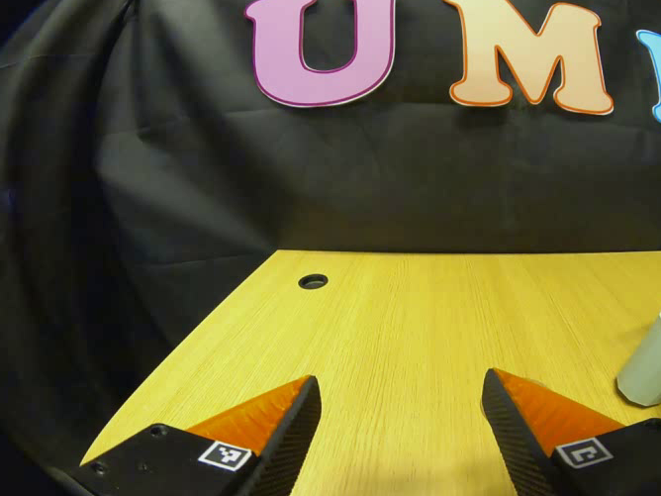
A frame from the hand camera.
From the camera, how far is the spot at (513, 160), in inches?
19.5 inches.

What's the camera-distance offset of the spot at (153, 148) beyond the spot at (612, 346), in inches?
12.6 inches.

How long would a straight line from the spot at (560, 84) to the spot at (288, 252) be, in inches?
26.9 inches.

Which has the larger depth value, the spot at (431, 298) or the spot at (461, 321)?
The spot at (431, 298).

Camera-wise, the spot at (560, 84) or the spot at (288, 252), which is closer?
The spot at (560, 84).

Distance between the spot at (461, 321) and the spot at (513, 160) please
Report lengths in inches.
13.8 inches.

